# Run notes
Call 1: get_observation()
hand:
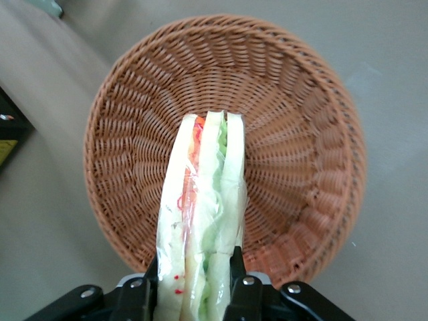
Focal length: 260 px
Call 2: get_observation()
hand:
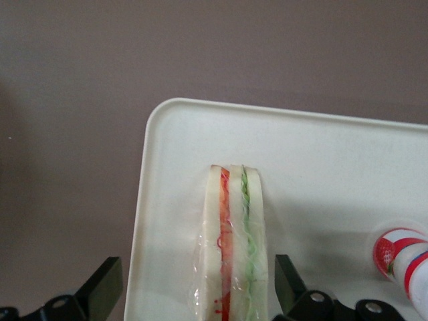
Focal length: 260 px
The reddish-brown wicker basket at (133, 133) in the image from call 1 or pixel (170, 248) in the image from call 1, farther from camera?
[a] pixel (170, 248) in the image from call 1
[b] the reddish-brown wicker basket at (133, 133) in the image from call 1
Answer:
[b]
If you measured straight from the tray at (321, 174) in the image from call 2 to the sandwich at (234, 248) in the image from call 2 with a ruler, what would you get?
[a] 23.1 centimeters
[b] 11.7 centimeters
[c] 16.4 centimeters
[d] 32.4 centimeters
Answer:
[b]
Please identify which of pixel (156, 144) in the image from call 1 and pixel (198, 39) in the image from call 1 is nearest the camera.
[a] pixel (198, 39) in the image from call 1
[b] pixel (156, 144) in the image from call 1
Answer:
[a]
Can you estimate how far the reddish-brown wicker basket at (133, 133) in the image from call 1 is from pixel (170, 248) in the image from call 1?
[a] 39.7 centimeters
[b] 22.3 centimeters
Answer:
[b]
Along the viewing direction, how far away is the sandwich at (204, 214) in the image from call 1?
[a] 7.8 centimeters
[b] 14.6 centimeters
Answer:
[b]
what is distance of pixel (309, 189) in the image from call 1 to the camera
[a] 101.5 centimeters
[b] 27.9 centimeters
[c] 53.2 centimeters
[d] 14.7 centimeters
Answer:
[b]
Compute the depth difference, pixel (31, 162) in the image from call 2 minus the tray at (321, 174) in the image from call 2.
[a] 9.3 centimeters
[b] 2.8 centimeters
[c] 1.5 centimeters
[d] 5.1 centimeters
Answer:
[d]
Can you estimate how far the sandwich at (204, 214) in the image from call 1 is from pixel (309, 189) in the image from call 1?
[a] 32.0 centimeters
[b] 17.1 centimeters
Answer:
[b]
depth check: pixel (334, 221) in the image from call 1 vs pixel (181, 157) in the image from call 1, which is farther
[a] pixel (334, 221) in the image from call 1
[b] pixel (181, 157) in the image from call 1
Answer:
[a]
